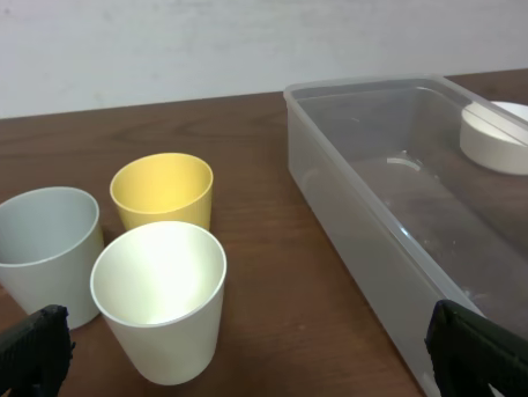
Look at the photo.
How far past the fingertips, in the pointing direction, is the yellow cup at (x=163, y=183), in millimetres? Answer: 215 mm
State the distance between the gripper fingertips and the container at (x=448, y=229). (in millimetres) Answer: 327 mm
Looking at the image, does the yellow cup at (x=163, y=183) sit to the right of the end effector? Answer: No
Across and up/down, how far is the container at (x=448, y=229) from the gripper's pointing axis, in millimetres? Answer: 197 mm right, then 118 mm down
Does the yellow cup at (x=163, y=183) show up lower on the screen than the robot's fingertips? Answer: No
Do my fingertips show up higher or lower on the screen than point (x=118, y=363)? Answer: Higher
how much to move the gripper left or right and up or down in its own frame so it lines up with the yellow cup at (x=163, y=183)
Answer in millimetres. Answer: 65 mm left, then 62 mm down
